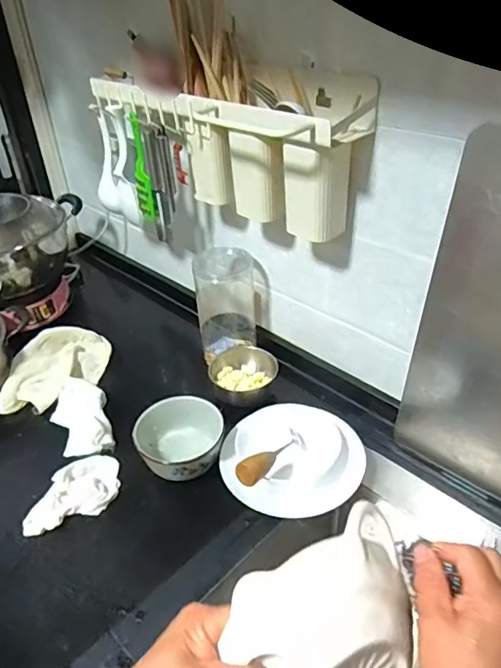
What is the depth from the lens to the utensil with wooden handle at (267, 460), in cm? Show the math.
Opposite edges: (238, 480), (298, 433)
Real size parallel to the image plane ≈ 10.1 cm
Size in the image = √((298 - 238)² + (480 - 433)²) = 76 px
Focal length ≈ 510 px
Depth = focal length · real size / size in the image = 510 · 10.1 / 76 = 67.8 cm
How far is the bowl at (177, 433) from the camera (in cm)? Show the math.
Opposite edges: (131, 437), (223, 437)
Real size parallel to the image plane ≈ 12.9 cm
Size in the image = 223 - 131 = 92 px
Depth = focal length · real size / size in the image = 510 · 12.9 / 92 = 71.5 cm
